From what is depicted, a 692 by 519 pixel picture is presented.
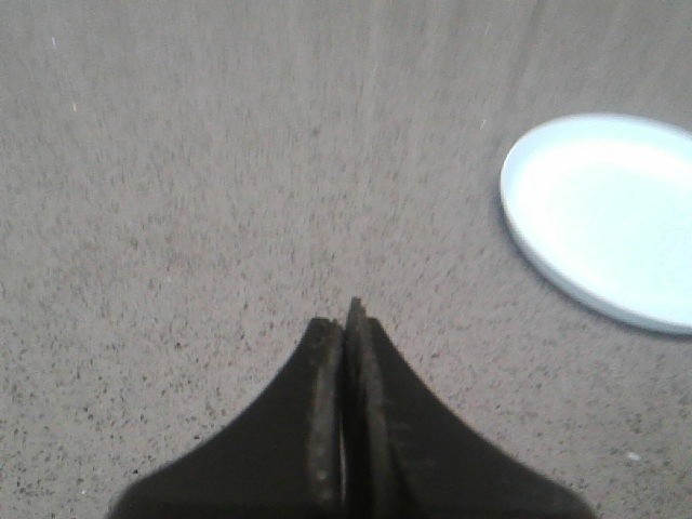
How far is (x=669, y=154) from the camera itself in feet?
1.27

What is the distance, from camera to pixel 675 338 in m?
0.29

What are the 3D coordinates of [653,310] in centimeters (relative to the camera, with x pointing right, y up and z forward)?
(17.2, -4.2, 30.0)

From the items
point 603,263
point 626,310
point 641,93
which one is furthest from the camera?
point 641,93

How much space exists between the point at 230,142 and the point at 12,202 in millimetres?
149

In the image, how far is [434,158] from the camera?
1.295 feet

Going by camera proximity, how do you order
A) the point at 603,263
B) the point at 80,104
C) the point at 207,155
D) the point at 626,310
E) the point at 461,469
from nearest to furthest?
the point at 461,469
the point at 626,310
the point at 603,263
the point at 207,155
the point at 80,104

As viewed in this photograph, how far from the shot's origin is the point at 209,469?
0.204 feet

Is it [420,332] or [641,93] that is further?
[641,93]

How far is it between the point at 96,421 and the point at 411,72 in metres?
0.37

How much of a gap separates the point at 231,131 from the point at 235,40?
148 millimetres

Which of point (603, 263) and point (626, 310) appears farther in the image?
point (603, 263)

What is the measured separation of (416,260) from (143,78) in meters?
0.30

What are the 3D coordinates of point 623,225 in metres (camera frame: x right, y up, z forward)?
(0.180, 0.007, 0.348)

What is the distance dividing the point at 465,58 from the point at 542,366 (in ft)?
1.06

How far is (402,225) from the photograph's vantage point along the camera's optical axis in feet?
1.13

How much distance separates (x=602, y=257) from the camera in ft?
1.07

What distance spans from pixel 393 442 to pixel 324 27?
0.52m

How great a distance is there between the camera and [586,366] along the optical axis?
0.28 meters

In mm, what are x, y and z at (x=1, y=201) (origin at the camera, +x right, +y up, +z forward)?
(-225, 22, 349)

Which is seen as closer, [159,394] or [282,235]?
[159,394]

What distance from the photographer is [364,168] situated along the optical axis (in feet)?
1.26

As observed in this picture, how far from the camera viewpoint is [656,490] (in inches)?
9.37
